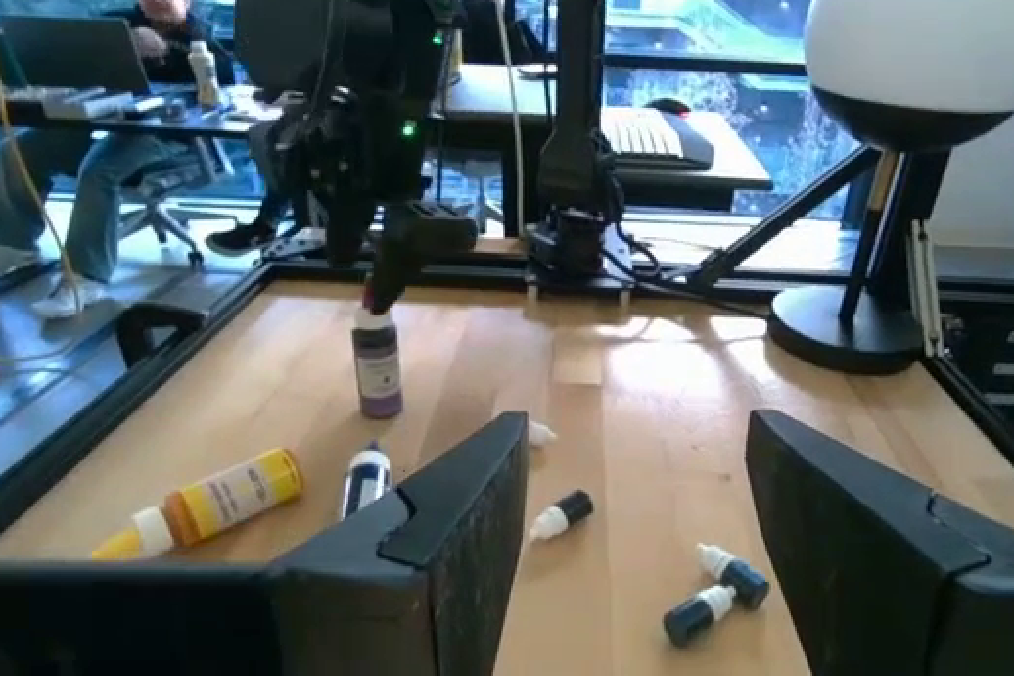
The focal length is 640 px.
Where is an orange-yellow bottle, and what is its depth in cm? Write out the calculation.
Position in the image: (255, 486)
Opposite edges: (185, 489), (206, 537)
Size in pixels = √((206 − 185)² + (537 − 489)²) = 52 px
Real size ≈ 3.3 cm
Depth = focal length × real size ÷ size in pixels = 640 × 3.3 ÷ 52 = 40.6 cm
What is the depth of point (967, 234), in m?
3.178
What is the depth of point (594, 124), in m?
0.665
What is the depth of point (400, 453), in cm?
49.0
